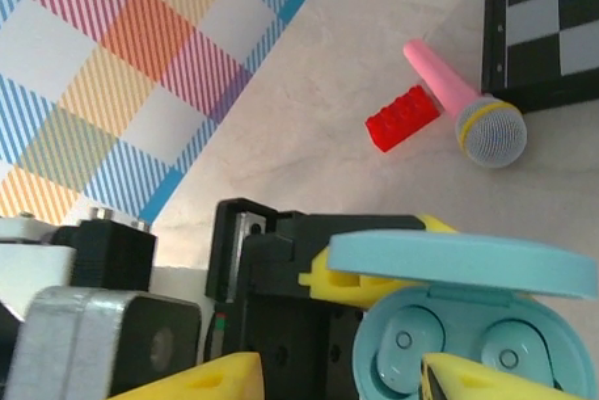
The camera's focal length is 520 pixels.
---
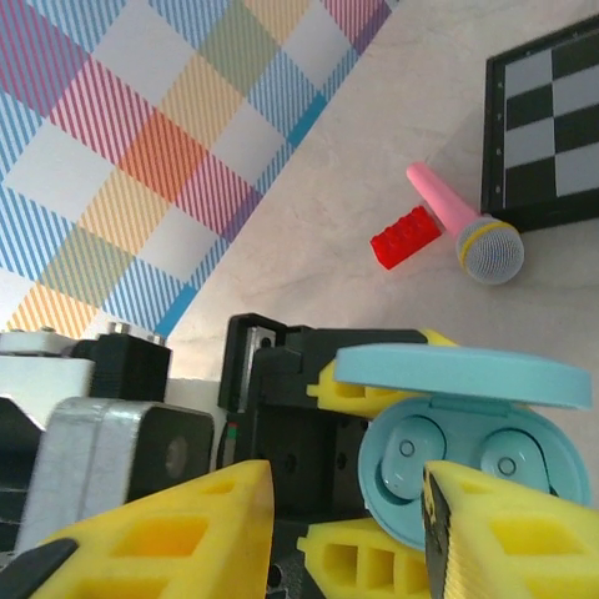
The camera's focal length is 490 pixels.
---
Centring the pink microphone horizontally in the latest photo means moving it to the left.
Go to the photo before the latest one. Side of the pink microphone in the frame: right.
